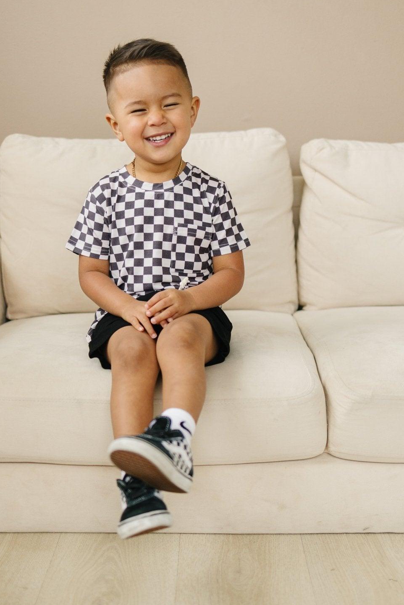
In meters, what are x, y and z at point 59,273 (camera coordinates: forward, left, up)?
(1.79, 0.39, 0.08)

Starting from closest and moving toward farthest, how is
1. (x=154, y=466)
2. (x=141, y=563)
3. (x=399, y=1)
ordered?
(x=154, y=466) < (x=141, y=563) < (x=399, y=1)

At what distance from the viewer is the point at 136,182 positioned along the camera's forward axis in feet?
5.01

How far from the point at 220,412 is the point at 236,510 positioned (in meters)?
0.23

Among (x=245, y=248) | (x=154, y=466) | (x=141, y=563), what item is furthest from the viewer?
(x=245, y=248)

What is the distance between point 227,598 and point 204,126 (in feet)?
4.76

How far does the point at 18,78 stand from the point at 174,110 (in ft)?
3.06

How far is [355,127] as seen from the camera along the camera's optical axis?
2.17m

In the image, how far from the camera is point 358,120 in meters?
2.16

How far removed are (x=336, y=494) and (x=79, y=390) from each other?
22.6 inches

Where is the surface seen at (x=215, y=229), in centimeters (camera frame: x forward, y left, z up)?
(153, -3, 17)

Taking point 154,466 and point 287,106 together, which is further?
point 287,106

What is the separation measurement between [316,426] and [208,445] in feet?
0.73

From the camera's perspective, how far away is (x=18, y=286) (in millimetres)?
1810

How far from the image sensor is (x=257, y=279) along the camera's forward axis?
1846 mm

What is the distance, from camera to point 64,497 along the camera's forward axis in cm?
139

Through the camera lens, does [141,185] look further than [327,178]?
No

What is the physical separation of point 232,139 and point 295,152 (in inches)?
15.3

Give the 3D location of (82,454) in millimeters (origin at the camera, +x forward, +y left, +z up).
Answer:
(1337, 242, -309)

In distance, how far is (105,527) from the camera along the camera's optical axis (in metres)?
1.41

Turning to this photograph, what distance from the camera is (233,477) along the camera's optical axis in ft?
4.49

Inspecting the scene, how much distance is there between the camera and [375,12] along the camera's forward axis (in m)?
2.08

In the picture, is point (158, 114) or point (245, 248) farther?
point (245, 248)
